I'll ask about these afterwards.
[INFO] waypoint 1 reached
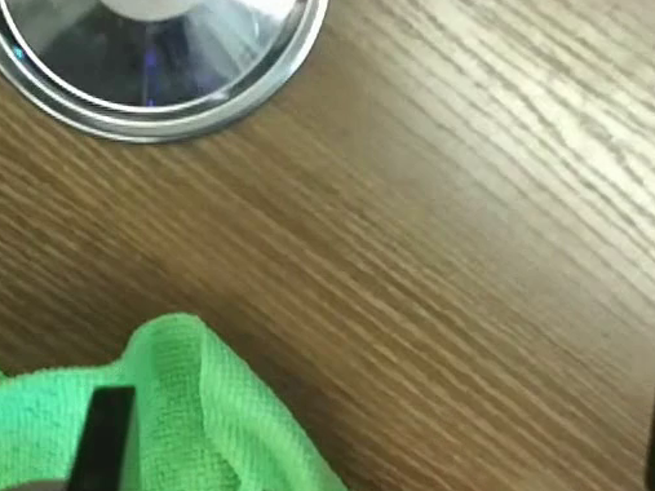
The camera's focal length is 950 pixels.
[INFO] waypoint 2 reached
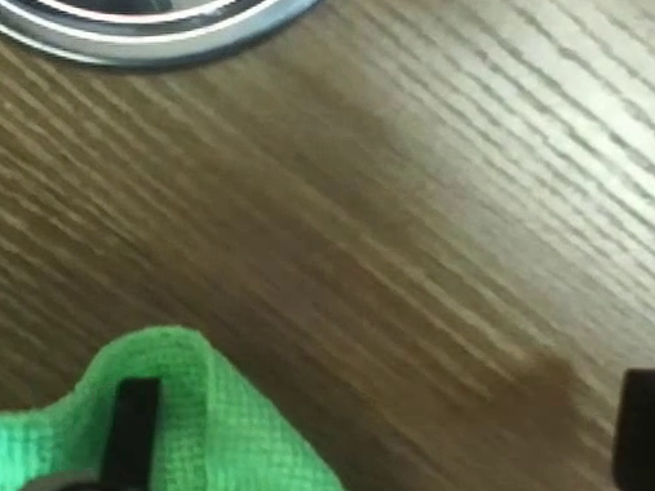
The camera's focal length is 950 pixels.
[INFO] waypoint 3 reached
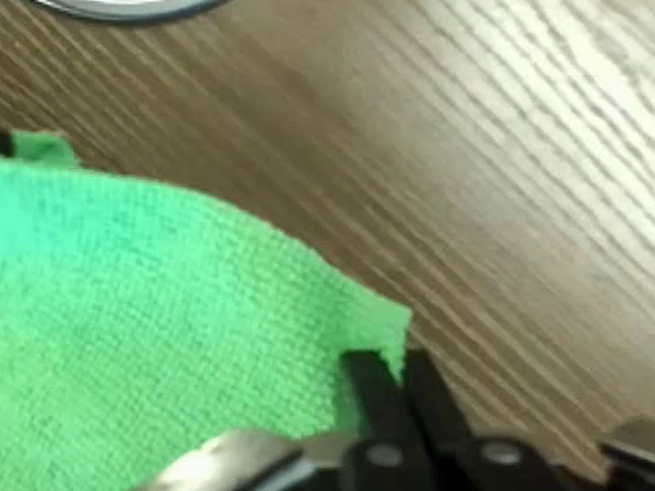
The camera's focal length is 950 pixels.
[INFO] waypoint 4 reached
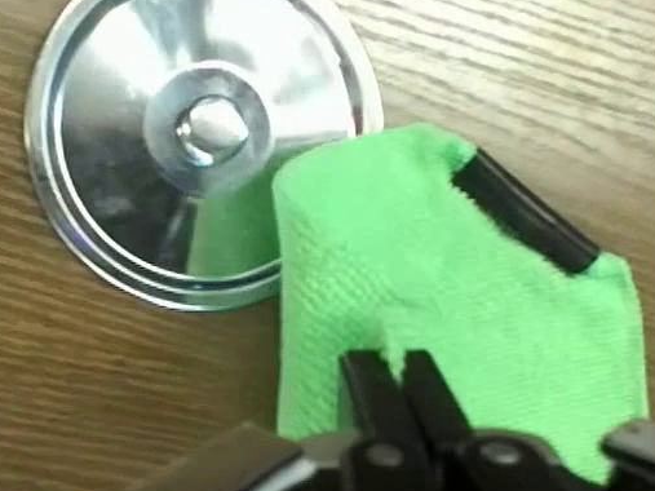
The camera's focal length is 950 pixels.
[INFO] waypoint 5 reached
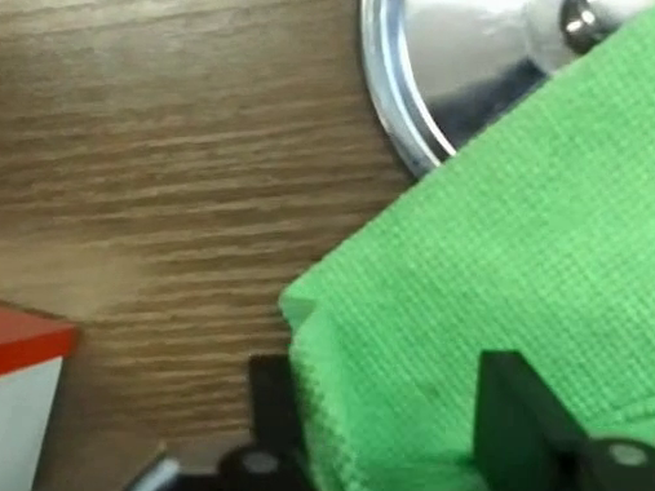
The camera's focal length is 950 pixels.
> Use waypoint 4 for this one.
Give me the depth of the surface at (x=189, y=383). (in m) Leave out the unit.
0.281
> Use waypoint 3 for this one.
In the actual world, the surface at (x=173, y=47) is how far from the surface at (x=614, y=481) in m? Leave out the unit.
0.165
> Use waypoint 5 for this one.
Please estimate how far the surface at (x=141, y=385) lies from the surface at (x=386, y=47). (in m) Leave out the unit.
0.097
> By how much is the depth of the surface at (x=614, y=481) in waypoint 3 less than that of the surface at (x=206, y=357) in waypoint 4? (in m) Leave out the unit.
0.155
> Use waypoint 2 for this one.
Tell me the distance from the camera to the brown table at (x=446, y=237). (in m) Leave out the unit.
0.197
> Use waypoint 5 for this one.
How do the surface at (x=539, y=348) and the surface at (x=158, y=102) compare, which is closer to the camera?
surface at (x=539, y=348)
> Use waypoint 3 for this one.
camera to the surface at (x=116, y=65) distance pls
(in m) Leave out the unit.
0.246
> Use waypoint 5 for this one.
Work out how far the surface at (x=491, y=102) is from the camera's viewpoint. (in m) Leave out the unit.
0.211
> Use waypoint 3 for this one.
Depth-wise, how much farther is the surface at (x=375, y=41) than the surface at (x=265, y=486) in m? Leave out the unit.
0.139
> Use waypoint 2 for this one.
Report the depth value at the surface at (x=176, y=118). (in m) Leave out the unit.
0.190
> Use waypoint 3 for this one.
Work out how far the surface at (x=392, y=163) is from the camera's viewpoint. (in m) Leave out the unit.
0.257
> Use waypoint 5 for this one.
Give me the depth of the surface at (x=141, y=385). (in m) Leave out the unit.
0.225
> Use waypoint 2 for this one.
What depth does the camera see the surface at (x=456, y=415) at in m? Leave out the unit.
0.196
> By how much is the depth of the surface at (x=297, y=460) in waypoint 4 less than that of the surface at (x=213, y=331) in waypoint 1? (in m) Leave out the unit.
0.155
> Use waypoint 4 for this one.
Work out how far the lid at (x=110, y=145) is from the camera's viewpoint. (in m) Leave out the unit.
0.269
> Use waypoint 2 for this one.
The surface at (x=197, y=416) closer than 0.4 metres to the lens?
Yes
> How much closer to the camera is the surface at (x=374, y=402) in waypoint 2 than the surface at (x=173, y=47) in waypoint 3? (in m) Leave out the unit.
0.054
